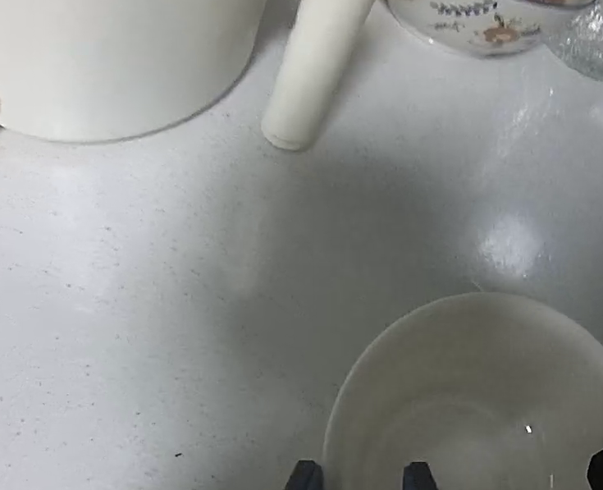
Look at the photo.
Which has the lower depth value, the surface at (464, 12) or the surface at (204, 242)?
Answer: The surface at (204, 242)
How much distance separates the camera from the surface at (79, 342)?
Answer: 23 centimetres
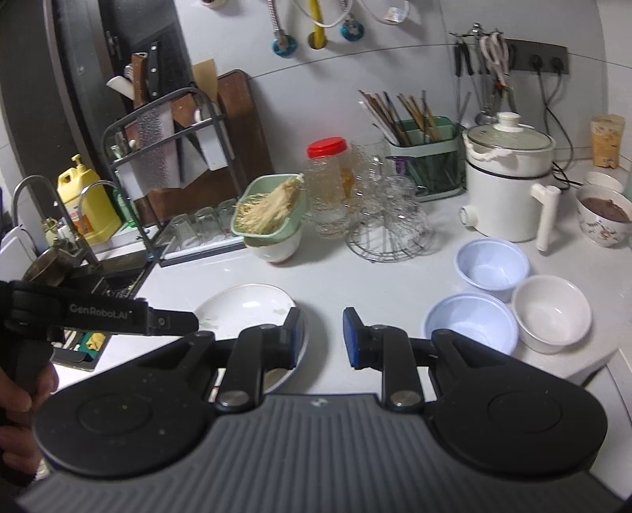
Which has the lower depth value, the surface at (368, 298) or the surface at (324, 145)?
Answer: The surface at (368, 298)
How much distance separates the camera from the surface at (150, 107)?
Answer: 47 centimetres
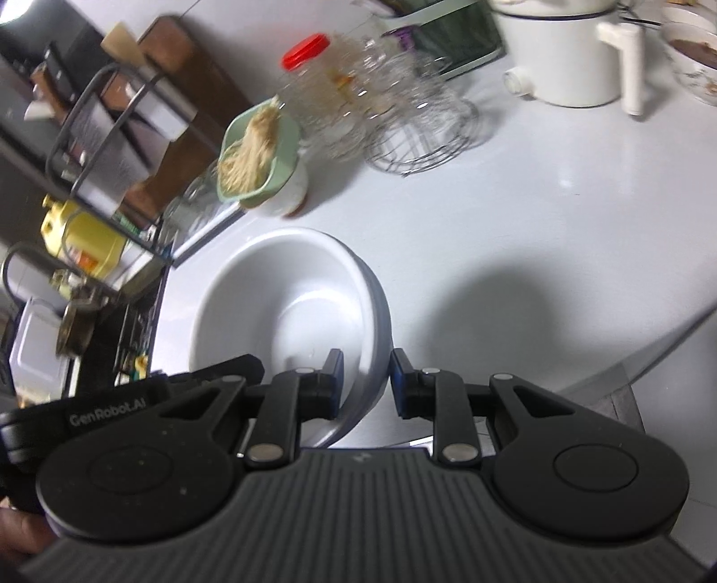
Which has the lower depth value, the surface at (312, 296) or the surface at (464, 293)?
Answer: The surface at (312, 296)
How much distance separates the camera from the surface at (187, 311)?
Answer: 54 centimetres
